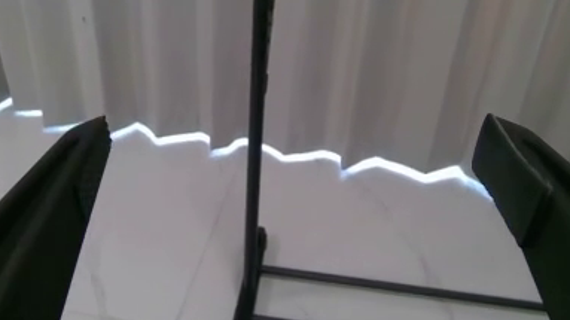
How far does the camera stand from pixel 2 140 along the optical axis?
142.4 cm

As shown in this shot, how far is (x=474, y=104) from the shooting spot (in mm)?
1402

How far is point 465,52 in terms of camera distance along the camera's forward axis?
131.2 cm

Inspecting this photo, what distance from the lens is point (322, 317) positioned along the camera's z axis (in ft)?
3.33

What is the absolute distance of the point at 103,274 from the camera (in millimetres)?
1049

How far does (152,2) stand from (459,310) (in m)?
1.09

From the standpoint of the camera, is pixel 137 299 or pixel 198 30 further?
pixel 198 30

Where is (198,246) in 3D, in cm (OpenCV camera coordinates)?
(-20.7, 20.6, 114.8)

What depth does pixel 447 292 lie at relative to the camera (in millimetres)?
1100

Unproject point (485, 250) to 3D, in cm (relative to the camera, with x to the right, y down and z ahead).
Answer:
(49.8, 22.6, 124.0)

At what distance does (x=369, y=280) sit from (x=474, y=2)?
74.3 cm

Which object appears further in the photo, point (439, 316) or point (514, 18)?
point (514, 18)

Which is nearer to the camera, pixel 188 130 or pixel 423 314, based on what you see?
pixel 423 314

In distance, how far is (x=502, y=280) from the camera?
45.74 inches

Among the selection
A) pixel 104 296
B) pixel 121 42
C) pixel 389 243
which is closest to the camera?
pixel 104 296

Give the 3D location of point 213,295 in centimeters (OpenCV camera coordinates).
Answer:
(-15.4, 28.9, 103.3)

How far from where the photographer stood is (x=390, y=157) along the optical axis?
152.0 cm

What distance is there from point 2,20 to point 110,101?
40.7cm

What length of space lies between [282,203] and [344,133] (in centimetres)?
30.4

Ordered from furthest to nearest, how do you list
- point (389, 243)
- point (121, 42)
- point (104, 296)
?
point (121, 42) > point (389, 243) > point (104, 296)

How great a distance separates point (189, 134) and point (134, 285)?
0.61m

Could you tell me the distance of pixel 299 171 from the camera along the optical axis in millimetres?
1448

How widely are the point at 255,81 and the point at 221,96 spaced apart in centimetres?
69.9
